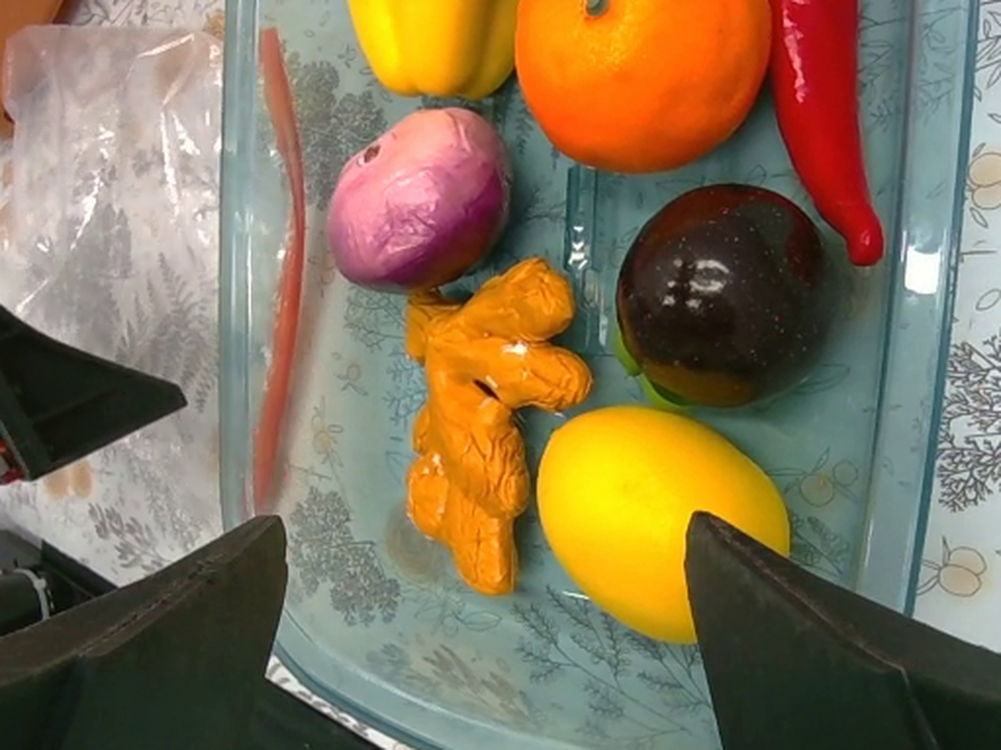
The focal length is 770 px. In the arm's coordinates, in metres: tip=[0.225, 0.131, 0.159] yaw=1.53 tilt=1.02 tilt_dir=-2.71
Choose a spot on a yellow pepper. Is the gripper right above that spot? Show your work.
Yellow pepper: at (435, 14)
Going straight down, the gripper lands at: (665, 496)
Error right in the image ≈ -0.090 m
Error up in the image ≈ 0.166 m
Image right, in the arm's axes = (cos(yaw), sin(yaw)) = (cos(1.53), sin(1.53)) = (0.041, 0.999)
Image up, in the arm's axes = (-sin(yaw), cos(yaw)) = (-0.999, 0.041)
Move = error right × image right + error up × image up = -0.090 × (0.041, 0.999) + 0.166 × (-0.999, 0.041) = (-0.170, -0.083) m
New position = tip + move = (0.225, 0.131) + (-0.170, -0.083) = (0.055, 0.048) m
Length of the move = √((-0.170)² + (-0.083)²) = 0.189 m
Lined up (within 0.02 m)? 0.189 ≥ 0.02, so no
